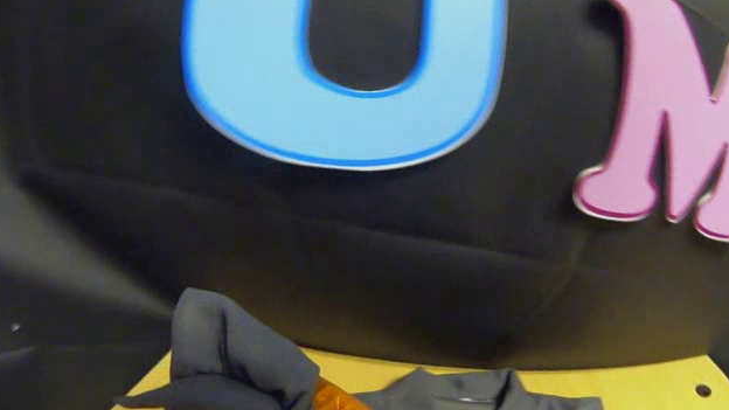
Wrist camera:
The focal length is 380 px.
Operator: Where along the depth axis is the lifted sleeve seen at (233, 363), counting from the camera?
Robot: The camera is 5.2 inches from the lifted sleeve seen at (233, 363).
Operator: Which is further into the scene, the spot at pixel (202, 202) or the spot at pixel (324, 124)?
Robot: I'd go with the spot at pixel (202, 202).
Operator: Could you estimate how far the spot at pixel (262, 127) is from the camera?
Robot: That's 12.2 inches.
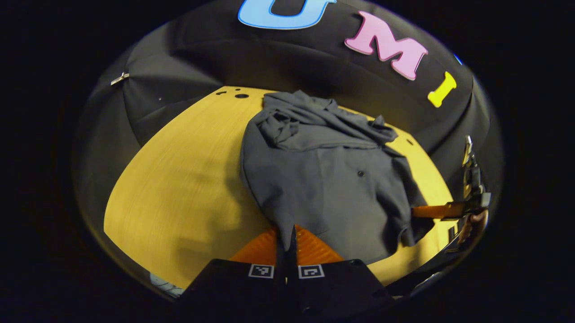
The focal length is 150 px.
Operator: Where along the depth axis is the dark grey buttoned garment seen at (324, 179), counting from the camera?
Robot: The camera is 9.6 inches from the dark grey buttoned garment seen at (324, 179).
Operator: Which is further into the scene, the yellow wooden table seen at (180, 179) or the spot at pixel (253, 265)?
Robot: I'd go with the yellow wooden table seen at (180, 179).
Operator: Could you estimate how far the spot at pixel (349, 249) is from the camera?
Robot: That's 6.1 inches.
